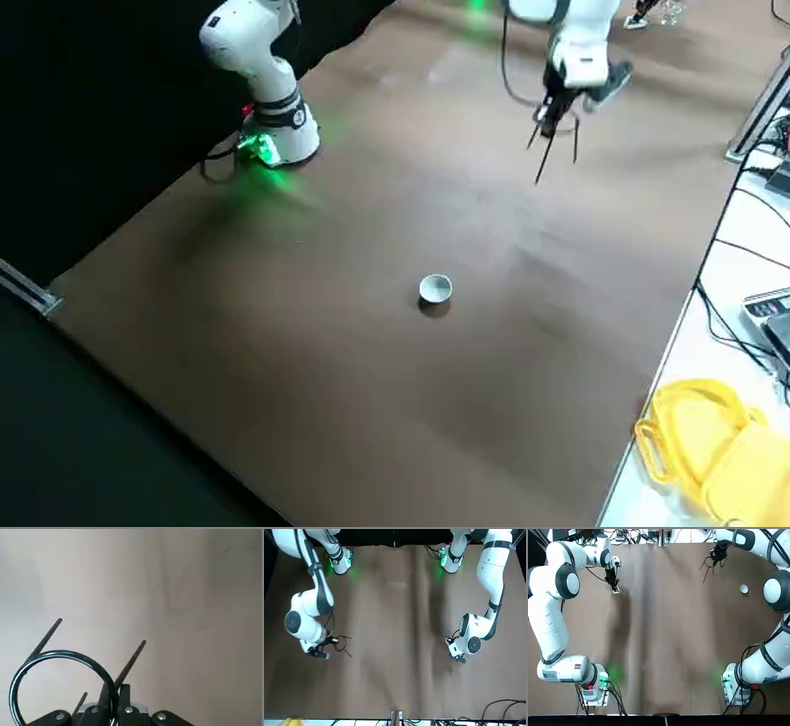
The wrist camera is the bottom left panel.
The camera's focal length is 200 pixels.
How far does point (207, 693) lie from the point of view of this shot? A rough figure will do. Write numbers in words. thirty-seven centimetres
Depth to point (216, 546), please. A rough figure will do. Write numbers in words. thirty-one centimetres
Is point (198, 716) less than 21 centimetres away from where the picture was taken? no
